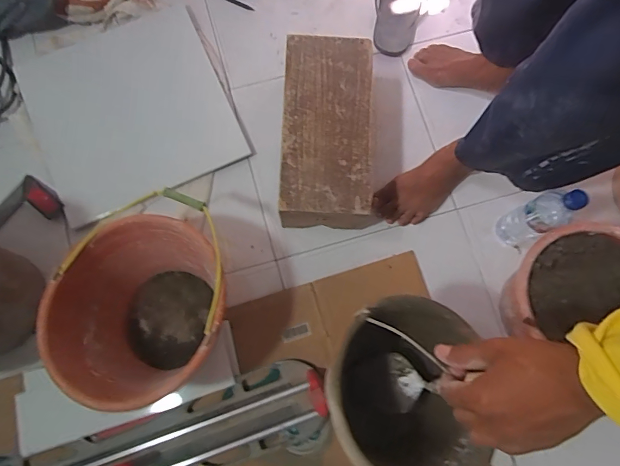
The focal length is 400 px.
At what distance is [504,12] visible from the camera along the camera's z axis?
0.675 metres

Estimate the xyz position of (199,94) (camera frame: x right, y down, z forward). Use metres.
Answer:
(-0.278, -0.347, 1.017)

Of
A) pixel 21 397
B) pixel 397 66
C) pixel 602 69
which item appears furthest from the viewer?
pixel 397 66

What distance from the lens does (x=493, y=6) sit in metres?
0.679

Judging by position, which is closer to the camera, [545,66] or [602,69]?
[602,69]

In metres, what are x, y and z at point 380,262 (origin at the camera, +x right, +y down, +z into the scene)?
(0.147, 0.061, 0.844)

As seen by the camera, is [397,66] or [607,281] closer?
[607,281]

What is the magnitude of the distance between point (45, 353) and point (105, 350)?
5.26 inches

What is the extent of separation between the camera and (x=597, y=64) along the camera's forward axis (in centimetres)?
42.5

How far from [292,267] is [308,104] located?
32.3 centimetres

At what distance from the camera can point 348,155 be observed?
736 millimetres

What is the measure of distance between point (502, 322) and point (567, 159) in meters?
0.338

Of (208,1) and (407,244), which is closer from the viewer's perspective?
(407,244)

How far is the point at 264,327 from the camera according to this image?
800 mm

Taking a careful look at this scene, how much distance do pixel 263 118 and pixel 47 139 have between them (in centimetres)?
47.4

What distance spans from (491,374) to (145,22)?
1.006m

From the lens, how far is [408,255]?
2.793ft

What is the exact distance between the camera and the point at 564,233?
0.664 meters

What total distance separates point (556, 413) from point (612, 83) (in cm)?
34.3

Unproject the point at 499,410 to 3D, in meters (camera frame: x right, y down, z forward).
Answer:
(0.158, 0.148, 0.336)

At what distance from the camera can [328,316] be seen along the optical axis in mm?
814

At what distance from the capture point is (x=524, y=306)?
25.38 inches

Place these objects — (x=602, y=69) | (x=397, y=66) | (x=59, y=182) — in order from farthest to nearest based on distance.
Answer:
(x=397, y=66) > (x=59, y=182) > (x=602, y=69)
